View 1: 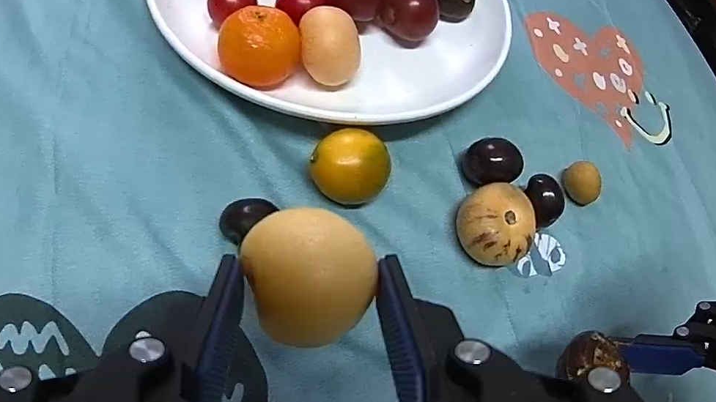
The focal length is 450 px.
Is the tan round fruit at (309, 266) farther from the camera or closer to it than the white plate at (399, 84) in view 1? closer
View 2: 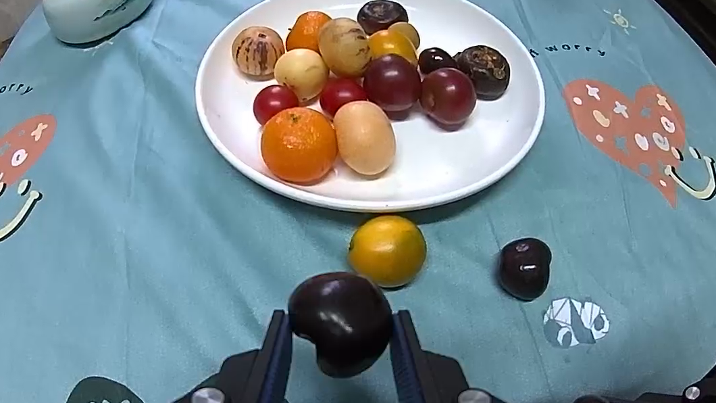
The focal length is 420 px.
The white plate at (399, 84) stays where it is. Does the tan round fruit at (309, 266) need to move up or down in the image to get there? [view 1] up
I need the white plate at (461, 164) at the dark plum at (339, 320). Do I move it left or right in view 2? left
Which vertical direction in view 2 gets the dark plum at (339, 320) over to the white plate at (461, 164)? up
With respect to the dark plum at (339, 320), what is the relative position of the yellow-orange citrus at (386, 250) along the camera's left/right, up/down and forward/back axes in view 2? 2.4 centimeters right, then 1.1 centimeters up, then 9.8 centimeters forward
